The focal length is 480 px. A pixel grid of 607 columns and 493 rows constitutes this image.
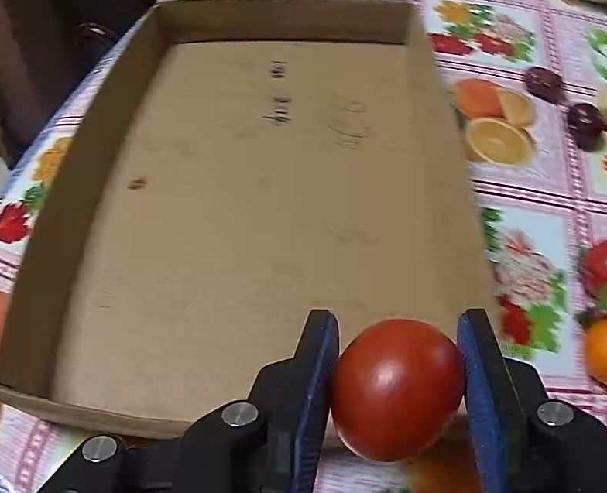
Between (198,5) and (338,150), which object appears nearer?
(338,150)

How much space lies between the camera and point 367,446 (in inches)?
4.00

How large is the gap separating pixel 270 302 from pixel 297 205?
0.059 metres

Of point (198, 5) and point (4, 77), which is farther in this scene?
point (4, 77)

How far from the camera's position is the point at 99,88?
27.1 centimetres

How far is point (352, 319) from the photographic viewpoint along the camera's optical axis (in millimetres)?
216

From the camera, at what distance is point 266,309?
8.71 inches

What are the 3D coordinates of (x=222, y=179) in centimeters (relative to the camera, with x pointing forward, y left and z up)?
(26.8, 4.6, 3.7)

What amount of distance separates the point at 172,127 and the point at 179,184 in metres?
0.052

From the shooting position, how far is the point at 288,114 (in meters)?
0.296

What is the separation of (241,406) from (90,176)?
0.217 meters

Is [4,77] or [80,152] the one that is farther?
[4,77]

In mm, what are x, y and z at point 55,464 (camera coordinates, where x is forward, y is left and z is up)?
(180, 117, -99)

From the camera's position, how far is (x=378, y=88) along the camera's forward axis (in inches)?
12.21

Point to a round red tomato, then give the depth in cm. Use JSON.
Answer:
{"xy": [398, 388], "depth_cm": 9.7}

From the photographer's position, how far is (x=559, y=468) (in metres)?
0.066

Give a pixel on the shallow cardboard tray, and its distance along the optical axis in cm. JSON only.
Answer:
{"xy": [232, 187], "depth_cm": 26.4}

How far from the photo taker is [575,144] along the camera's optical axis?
10.88 inches

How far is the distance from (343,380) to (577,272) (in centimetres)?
18.0
